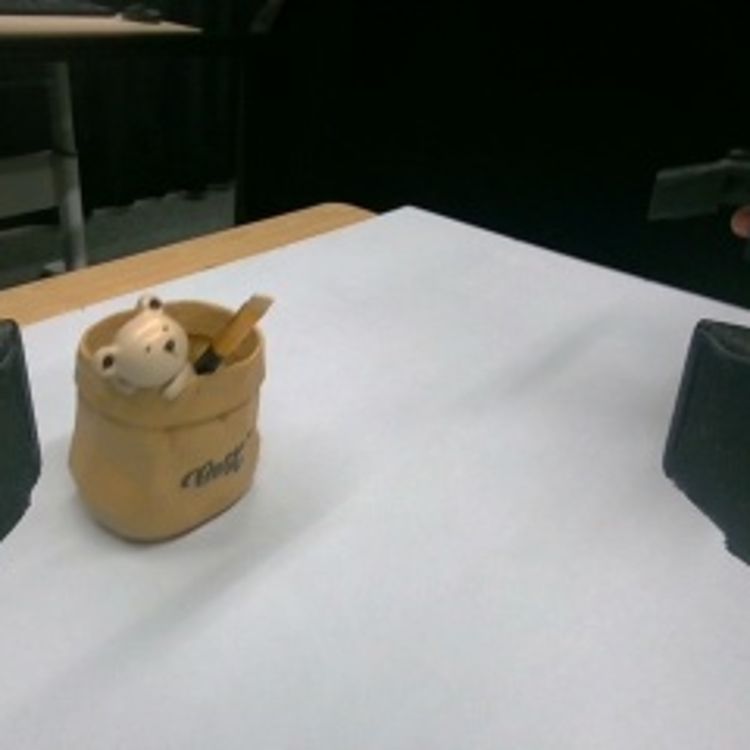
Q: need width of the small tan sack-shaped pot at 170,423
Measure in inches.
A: 2.9 inches.
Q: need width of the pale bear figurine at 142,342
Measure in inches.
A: 1.2 inches.
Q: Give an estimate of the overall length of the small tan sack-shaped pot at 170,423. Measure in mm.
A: 107 millimeters.
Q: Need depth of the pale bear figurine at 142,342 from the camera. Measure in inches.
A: 9.3 inches.
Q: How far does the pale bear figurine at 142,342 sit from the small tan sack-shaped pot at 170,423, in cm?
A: 3.8 centimeters.
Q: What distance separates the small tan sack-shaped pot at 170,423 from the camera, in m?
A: 0.260 meters.
